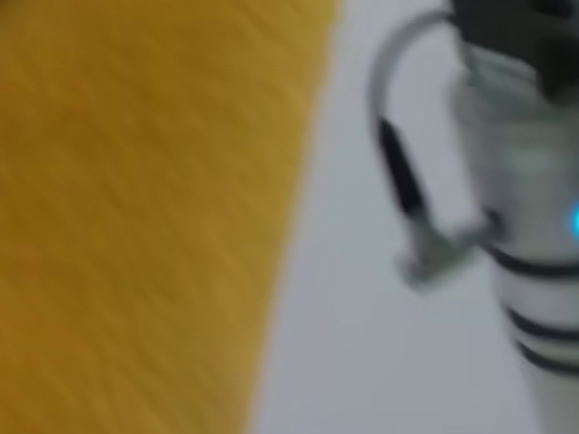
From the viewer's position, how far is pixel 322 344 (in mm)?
770

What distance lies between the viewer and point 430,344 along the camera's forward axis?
30.13 inches

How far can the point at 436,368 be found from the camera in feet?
2.492

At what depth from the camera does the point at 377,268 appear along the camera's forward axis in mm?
787

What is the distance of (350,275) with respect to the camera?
0.786m

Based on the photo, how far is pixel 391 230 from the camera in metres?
0.796

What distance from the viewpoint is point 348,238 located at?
0.796 meters

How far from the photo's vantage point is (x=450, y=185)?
81.8cm

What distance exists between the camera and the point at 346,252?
0.792 m
